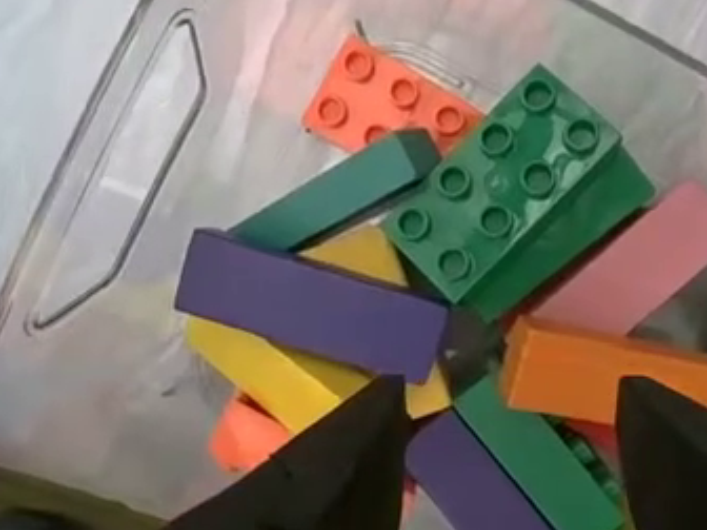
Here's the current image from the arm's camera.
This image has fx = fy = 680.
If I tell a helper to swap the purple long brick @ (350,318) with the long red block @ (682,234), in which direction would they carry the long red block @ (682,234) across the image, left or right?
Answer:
Left
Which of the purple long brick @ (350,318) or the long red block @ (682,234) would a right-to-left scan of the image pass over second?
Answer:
The purple long brick
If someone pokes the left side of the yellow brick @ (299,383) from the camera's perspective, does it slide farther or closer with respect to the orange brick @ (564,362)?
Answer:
Closer
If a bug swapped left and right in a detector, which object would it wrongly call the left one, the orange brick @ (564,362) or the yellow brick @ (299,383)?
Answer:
The orange brick
